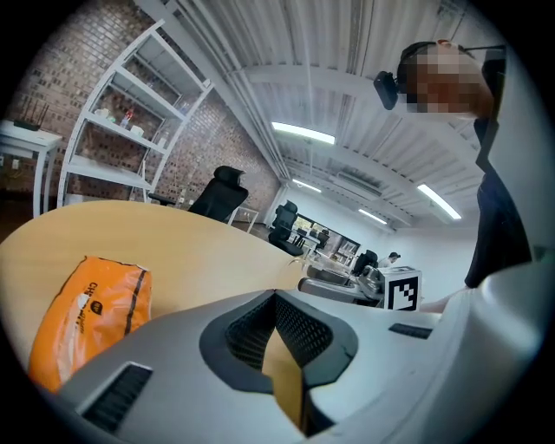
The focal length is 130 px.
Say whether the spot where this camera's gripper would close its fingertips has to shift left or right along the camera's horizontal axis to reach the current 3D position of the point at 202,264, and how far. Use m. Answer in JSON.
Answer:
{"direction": "left", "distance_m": 0.224}

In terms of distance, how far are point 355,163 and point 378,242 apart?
366.0cm

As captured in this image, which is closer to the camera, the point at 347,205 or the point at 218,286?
the point at 218,286

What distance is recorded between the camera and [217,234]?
1.919ft

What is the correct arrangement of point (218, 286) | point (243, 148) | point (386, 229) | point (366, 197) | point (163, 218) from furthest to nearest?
point (386, 229)
point (366, 197)
point (243, 148)
point (163, 218)
point (218, 286)

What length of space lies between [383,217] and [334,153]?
3.598 meters

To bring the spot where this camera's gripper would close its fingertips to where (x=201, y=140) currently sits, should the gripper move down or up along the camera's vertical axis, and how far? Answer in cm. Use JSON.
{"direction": "up", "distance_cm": 150.3}

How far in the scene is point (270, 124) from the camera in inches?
113.82

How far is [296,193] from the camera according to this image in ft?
18.116

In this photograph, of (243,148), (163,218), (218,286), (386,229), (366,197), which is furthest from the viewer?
(386,229)

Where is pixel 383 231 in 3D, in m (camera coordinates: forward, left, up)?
(4.487, -4.268, -0.372)

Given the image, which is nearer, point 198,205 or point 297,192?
point 198,205

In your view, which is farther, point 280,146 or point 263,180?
point 263,180

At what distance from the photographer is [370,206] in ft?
14.010

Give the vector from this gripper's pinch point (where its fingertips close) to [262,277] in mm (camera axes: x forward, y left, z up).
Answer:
(328, 62, -142)

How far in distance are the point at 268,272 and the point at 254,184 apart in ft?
13.860

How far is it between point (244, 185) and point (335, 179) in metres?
2.755

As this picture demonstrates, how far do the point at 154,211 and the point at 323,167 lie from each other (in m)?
4.590

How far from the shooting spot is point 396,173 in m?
2.307

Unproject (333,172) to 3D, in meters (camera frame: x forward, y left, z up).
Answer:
(4.051, -1.850, 1.658)

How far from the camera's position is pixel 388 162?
7.264 feet

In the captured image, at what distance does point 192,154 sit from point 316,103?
7.697 feet

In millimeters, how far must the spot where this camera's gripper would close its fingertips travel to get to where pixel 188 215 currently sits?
659

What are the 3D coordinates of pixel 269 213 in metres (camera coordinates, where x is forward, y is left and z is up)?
(6.085, 0.393, 0.378)

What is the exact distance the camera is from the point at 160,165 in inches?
43.30

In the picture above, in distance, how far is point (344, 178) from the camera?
3.433m

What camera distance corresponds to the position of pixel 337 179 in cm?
358.6
